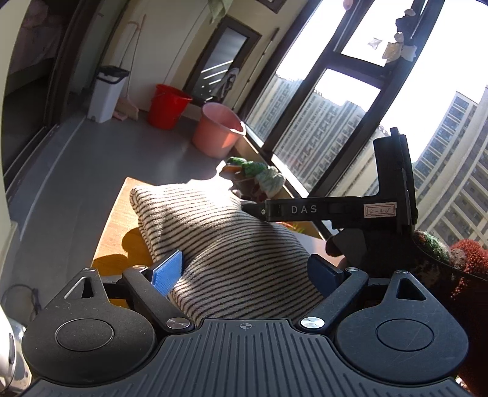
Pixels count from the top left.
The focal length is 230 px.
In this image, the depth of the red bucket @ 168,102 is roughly 1.63 m.
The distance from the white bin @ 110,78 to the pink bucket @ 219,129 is 0.91 m.
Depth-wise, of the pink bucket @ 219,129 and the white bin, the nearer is the white bin.
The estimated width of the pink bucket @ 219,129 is 0.35 m.
